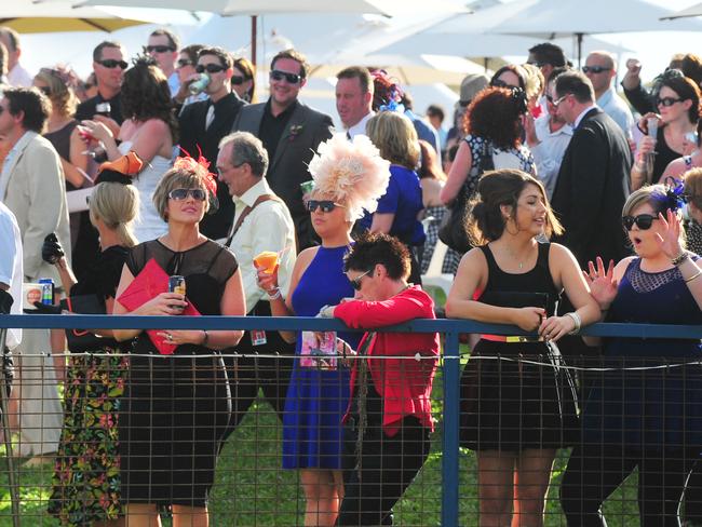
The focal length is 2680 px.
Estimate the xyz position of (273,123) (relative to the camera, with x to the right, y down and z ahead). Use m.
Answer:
(-0.53, -0.97, 18.58)

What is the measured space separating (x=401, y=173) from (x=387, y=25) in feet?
78.9

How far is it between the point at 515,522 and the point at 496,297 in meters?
0.97

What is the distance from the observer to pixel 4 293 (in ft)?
40.0

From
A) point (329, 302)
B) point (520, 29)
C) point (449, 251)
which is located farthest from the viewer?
point (520, 29)

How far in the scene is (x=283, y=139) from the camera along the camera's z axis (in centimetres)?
1810

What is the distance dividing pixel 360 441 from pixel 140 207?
270 inches

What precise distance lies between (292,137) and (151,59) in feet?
4.88

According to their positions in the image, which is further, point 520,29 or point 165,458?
point 520,29

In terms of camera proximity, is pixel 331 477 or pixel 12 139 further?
pixel 12 139

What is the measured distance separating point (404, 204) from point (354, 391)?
18.3 feet

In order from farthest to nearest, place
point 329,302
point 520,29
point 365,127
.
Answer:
point 520,29 → point 365,127 → point 329,302

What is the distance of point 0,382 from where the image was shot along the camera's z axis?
1042 cm

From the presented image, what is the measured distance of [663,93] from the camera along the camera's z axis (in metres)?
17.7

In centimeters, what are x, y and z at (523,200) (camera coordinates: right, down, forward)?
(76, -28, 1186)

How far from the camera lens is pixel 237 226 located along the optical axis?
586 inches

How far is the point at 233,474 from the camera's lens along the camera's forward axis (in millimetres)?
12346

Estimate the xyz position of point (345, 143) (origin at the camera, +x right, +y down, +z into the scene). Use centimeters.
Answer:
(-3, -59, 1314)

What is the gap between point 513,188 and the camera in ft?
39.1

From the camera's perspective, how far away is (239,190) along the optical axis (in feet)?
49.1

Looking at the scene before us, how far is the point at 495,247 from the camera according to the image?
38.8 feet

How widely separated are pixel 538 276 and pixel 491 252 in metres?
0.26

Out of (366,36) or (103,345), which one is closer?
(103,345)
